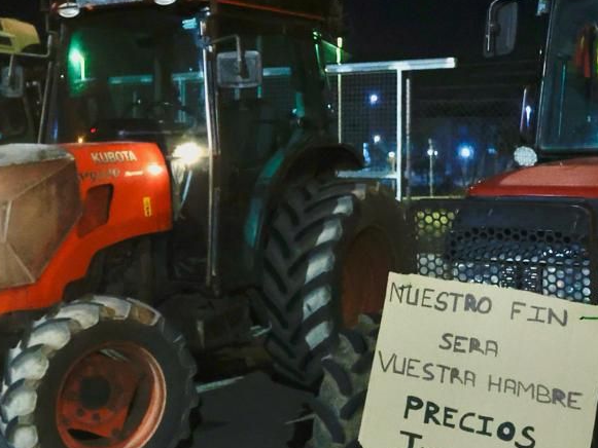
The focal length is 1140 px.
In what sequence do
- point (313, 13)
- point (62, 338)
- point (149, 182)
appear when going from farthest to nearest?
point (313, 13) > point (149, 182) > point (62, 338)

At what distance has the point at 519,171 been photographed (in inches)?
179

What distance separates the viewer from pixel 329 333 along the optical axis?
672 cm

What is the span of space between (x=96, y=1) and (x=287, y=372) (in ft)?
8.48

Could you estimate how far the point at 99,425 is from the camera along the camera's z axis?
5.82 metres

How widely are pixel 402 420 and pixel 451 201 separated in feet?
2.95

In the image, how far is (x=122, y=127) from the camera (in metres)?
7.10

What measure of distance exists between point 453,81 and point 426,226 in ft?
26.6

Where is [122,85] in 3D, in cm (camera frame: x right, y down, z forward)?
(-112, -88, 715)

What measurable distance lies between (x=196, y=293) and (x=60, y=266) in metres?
1.10

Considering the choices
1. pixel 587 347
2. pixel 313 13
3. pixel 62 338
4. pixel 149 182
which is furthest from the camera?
pixel 313 13

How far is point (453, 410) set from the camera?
13.3 feet

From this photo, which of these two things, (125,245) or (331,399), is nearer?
(331,399)

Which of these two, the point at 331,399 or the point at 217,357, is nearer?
the point at 331,399

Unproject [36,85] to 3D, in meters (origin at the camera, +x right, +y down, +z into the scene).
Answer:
(-1.91, -1.01, 8.16)

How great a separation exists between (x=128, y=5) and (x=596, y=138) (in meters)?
2.99

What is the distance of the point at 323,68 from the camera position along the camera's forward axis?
8097 millimetres

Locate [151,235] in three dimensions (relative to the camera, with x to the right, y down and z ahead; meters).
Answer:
(-0.88, 0.07, 6.76)

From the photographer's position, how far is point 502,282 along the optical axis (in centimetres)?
411

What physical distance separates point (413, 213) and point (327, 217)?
7.48ft

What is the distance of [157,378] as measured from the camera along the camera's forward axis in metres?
5.90

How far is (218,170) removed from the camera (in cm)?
669

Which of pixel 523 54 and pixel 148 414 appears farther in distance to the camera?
pixel 523 54
